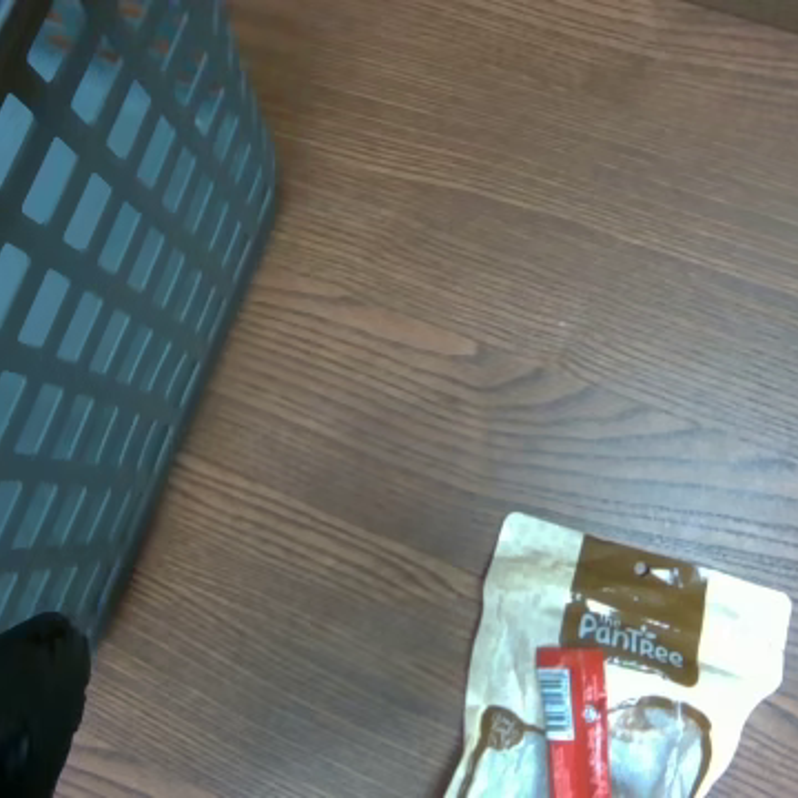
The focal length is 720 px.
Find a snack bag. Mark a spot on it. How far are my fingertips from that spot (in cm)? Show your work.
Where the fingertips would meet: pixel (448, 655), depth ~ 9.5 cm
Snack bag: pixel (626, 652), depth ~ 35.6 cm
Ahead = object depth - fingertip depth = 35.6 - 9.5 = 26.1 cm
Right of the fingertips ~ 8.5 cm
Down from the fingertips ~ 9.1 cm
Total distance = sqrt(ahead**2 + right**2 + down**2) = sqrt(26.1**2 + 8.5**2 + 9.1**2) = 28.9 cm
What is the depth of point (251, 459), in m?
0.416
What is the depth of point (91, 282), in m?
0.261
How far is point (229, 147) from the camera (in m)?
0.337
